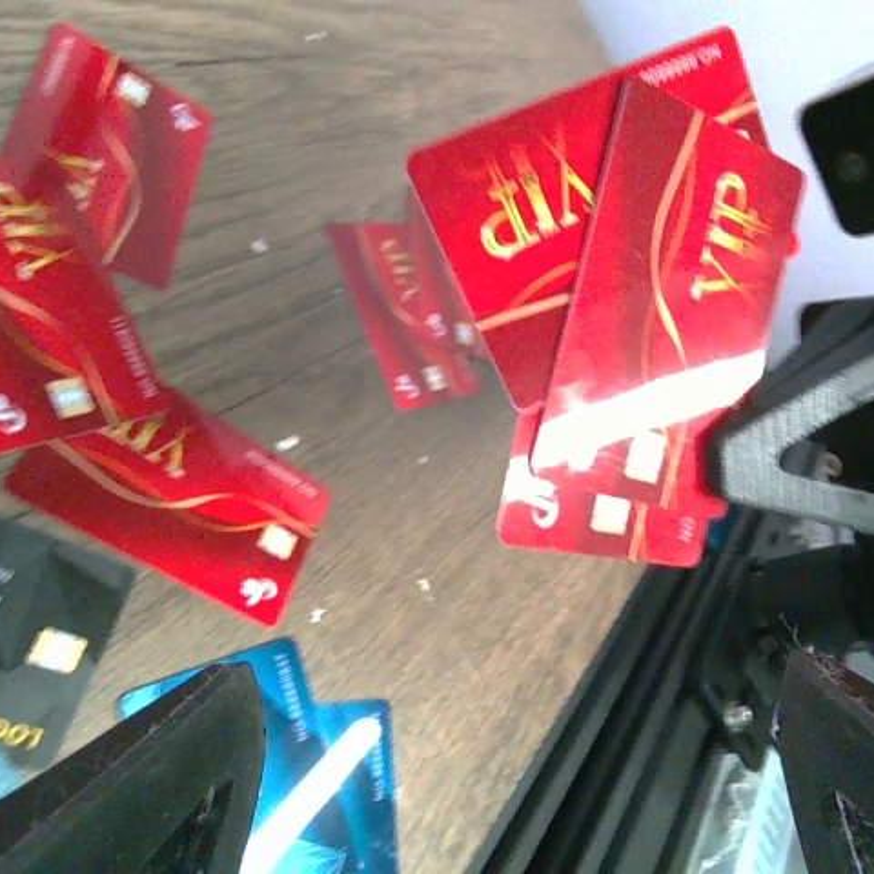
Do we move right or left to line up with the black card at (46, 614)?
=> Should be left.
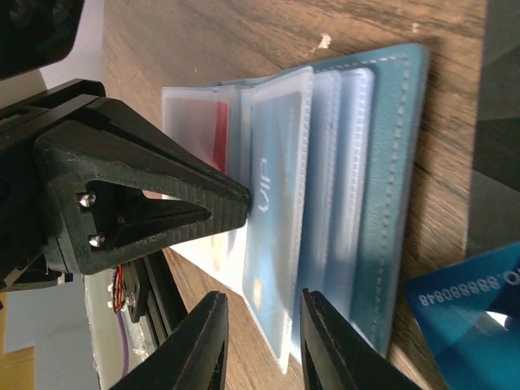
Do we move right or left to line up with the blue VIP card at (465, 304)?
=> Should be right.
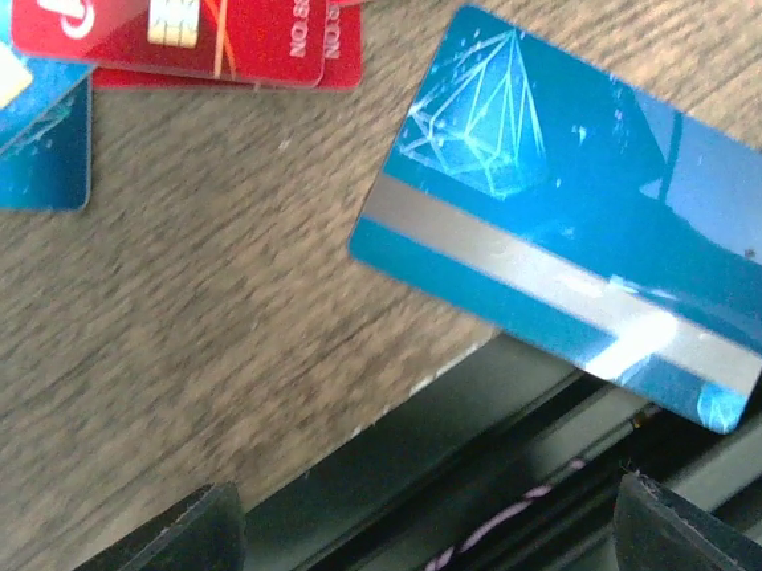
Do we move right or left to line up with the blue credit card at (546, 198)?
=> Should be right.
